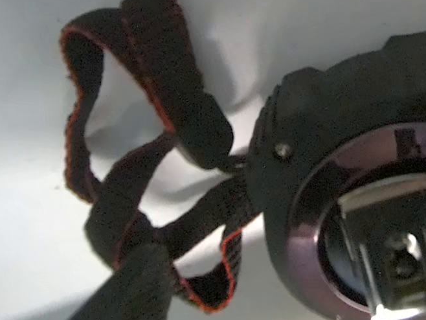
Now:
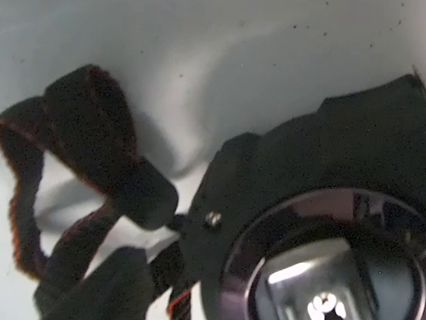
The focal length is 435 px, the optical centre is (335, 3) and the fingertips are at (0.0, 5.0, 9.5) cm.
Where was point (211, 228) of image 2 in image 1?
[281, 159]
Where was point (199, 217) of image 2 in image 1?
[267, 147]
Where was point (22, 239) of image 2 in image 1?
[73, 158]
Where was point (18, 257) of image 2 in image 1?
[68, 176]
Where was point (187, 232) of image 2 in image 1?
[253, 163]
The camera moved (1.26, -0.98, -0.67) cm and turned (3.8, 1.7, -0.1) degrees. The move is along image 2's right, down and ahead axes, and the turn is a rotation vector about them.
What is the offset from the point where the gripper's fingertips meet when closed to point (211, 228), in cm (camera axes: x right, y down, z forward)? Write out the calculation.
Same point in image 1: (281, 159)
Lens distortion: small
Without the rotation = (281, 159) rotated by (-3.8, -1.7, 0.1) degrees = (266, 193)
Shift in x = 266 - 211 = 55 px
Pixels from centre = 266 - 335 = -69 px
Depth = (focal length * move right - pixels from centre * move ahead) / shift = (435 * 1.26 - (-69) * (-0.67)) / 55 = (548.1 - 46.23) / 55 = 501.87 / 55 = 9.1 cm
Right of the camera: about -2.6 cm
Down from the camera: about 4.4 cm
From the fingertips = (right, down, depth) - fingertips = (-2.6, 4.4, 9.1) - (0.0, 5.0, 9.5) = (-2.6, -0.6, -0.4) cm
Between the fingers? maybe
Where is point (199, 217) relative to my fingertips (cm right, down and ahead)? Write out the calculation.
Same point in image 1: (267, 147)
Lens distortion: small
Without the rotation = (267, 147) rotated by (-3.8, -1.7, 0.1) degrees = (252, 180)
Shift in x = 252 - 199 = 53 px
Pixels from centre = 252 - 335 = -83 px
Depth = (focal length * move right - pixels from centre * move ahead) / shift = (435 * 1.26 - (-83) * (-0.67)) / 53 = (548.1 - 55.61) / 53 = 492.49 / 53 = 9.3 cm
Right of the camera: about -2.9 cm
Down from the camera: about 4.2 cm
From the fingertips = (right, down, depth) - fingertips = (-2.9, 4.2, 9.3) - (0.0, 5.0, 9.5) = (-2.9, -0.8, -0.2) cm
Between the fingers? maybe
